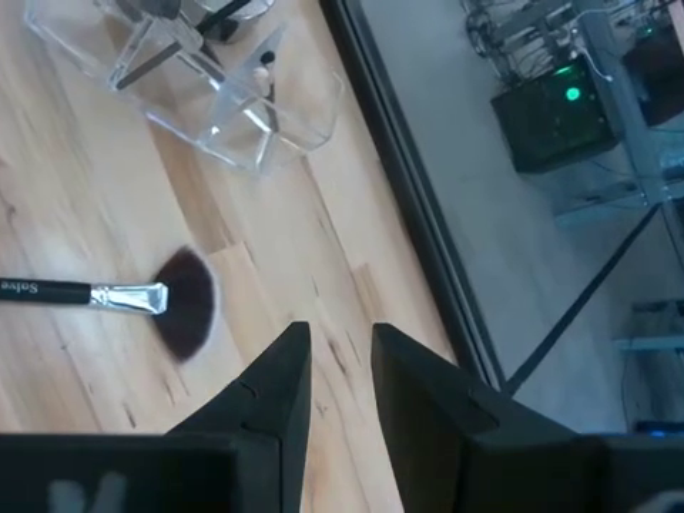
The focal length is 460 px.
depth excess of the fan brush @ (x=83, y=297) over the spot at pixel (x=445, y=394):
0.17 metres
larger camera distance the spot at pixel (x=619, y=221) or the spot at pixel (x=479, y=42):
the spot at pixel (x=619, y=221)
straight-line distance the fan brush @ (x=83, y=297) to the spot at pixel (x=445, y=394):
0.23 metres
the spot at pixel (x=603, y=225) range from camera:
3.65 metres
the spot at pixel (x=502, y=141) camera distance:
2.85 metres
